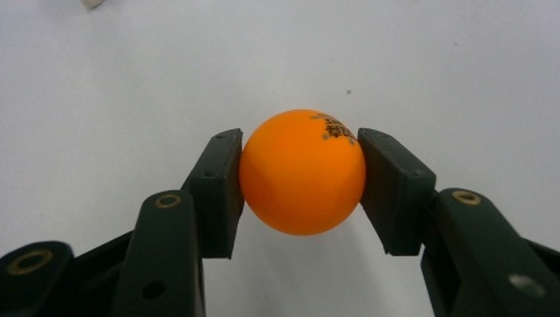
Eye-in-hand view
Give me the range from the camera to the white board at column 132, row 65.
About 7 inches

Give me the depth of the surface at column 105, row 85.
About 7 inches

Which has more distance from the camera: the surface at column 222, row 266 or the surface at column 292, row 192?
The surface at column 222, row 266

